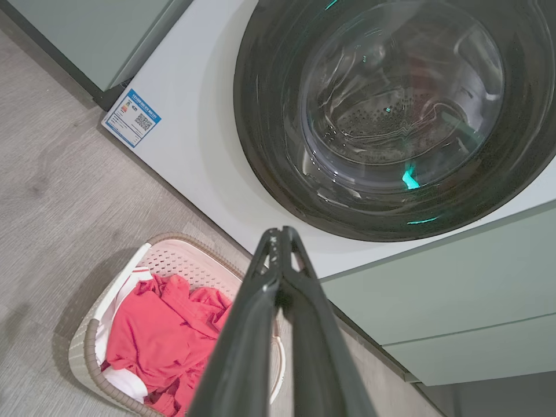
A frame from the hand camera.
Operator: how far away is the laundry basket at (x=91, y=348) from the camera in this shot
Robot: 0.307 m
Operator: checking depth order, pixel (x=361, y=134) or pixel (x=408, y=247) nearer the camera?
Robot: pixel (x=361, y=134)
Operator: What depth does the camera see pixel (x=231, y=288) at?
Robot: 0.533 m
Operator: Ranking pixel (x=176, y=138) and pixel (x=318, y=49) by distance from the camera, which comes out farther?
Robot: pixel (x=176, y=138)
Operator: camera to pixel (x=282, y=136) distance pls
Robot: 0.477 m
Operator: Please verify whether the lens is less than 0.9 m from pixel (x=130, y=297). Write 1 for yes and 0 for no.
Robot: 1
